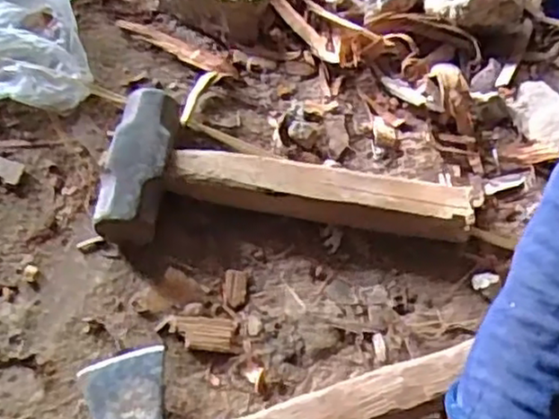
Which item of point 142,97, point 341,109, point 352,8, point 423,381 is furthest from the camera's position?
point 352,8

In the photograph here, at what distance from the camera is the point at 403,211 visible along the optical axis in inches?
20.44

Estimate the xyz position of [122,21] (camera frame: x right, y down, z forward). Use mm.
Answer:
(-147, -177, 650)

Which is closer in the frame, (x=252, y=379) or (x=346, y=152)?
(x=252, y=379)

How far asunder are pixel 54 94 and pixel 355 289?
29.4 cm

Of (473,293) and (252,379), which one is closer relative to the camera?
(252,379)

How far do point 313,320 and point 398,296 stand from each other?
0.227 ft

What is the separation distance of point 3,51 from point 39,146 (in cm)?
10.1

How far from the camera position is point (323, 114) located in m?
0.60

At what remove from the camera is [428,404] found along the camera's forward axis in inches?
17.14

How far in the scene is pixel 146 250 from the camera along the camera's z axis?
0.51m

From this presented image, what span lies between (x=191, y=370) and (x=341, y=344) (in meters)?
0.10

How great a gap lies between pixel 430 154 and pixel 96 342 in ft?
1.01

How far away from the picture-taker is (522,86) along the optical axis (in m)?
0.63

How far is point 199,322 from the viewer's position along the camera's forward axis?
1.586 feet

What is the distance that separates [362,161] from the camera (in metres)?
0.58

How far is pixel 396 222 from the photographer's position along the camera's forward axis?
1.721ft

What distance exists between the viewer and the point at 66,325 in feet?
1.59

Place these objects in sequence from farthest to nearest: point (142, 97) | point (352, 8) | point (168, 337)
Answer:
1. point (352, 8)
2. point (142, 97)
3. point (168, 337)

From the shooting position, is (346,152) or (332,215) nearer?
(332,215)

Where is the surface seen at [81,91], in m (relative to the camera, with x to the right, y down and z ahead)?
(-0.165, -0.099, 0.581)

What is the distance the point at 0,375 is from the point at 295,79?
0.34m

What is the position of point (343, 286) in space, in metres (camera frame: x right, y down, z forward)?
(0.047, 0.056, 0.513)
